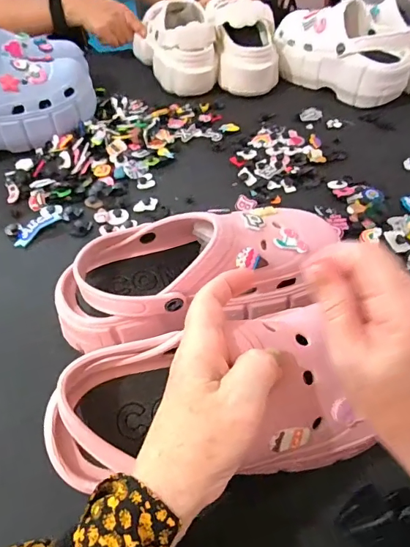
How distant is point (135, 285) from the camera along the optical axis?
1.267 ft

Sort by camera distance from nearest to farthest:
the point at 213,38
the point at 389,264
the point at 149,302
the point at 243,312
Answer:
the point at 389,264 < the point at 149,302 < the point at 243,312 < the point at 213,38

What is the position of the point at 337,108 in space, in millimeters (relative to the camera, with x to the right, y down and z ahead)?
(220, -272, 740)

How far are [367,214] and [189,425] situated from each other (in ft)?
1.355

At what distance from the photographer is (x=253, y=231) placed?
1.200 feet

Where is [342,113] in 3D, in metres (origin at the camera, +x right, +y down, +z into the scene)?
(0.224, -0.261, 0.730)

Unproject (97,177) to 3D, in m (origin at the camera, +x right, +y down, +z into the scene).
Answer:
(-0.145, -0.128, 0.590)

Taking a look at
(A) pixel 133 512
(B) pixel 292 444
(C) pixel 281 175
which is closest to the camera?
(A) pixel 133 512

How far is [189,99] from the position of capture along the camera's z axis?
2.475 ft

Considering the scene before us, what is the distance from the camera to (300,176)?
1.963ft

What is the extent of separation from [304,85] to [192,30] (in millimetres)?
218

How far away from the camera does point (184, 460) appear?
20.5cm

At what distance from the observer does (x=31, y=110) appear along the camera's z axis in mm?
604

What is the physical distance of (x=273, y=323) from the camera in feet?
0.918

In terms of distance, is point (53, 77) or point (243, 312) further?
point (53, 77)

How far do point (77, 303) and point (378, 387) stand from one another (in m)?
0.249

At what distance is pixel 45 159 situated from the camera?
1.973 feet

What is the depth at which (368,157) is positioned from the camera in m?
0.624

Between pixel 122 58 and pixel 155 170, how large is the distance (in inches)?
18.05

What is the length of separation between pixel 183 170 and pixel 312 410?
0.425 m

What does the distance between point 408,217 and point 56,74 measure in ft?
1.664

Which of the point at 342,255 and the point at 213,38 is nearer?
the point at 342,255

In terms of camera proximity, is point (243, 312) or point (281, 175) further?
point (281, 175)
